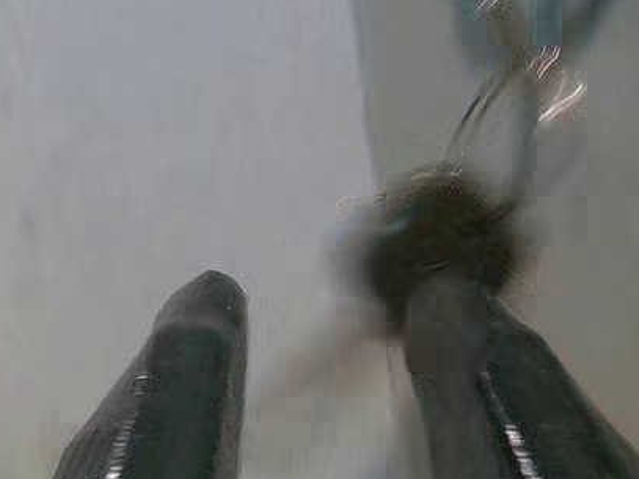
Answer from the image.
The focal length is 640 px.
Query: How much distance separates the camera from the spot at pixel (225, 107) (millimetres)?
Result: 203 mm.
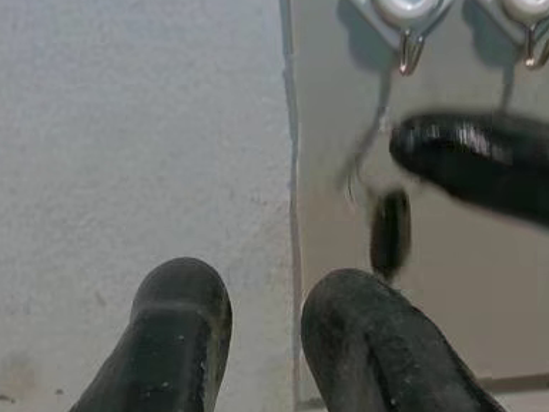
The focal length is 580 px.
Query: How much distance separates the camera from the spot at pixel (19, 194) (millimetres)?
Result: 259 mm.
